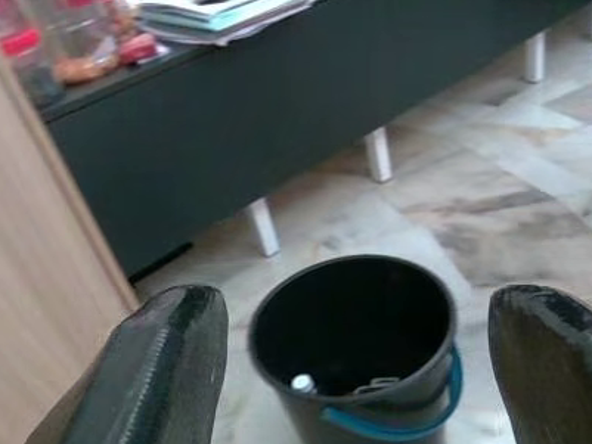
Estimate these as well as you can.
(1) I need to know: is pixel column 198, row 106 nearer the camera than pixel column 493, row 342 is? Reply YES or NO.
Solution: NO
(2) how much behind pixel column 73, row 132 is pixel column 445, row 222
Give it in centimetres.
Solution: around 41.1 cm
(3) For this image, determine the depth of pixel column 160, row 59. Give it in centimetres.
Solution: around 102.4 cm
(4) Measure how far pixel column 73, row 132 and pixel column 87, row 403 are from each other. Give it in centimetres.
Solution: around 95.9 cm
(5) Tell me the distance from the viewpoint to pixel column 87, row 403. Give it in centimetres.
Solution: around 6.4 cm
